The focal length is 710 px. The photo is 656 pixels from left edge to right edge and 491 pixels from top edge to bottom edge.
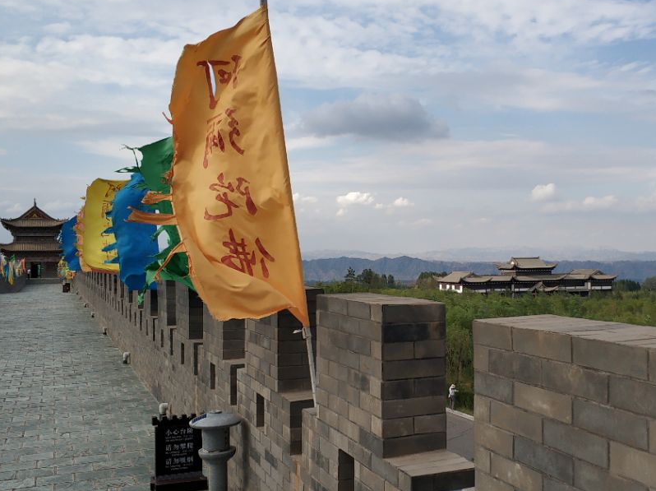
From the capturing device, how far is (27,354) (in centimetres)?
2081

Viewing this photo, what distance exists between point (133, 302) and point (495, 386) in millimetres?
15018

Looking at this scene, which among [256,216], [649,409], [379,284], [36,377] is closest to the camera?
[649,409]

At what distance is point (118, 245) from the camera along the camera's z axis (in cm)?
1060

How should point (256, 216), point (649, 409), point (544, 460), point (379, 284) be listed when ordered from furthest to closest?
point (379, 284)
point (256, 216)
point (544, 460)
point (649, 409)

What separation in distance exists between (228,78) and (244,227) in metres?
1.22

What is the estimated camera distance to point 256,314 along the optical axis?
521cm

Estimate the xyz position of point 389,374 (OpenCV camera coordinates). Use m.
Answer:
(0.39, 0.82, 4.46)

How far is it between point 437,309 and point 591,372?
1878 mm

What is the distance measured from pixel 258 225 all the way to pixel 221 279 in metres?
0.58

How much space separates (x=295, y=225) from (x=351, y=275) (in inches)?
2715

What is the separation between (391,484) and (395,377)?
65 centimetres

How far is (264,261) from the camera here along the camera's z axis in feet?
16.8

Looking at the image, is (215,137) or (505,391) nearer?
(505,391)

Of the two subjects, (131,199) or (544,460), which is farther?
(131,199)

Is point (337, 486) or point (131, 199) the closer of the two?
point (337, 486)

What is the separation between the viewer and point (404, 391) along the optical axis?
4504 millimetres

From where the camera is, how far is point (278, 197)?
500 cm

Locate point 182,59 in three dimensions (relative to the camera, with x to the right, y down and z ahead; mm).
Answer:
(-1203, -1545, 6151)

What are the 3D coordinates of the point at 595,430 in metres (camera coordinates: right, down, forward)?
(1.01, 0.70, 2.59)

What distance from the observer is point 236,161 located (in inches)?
212

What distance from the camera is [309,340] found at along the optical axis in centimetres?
525

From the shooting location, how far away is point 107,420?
40.7 feet
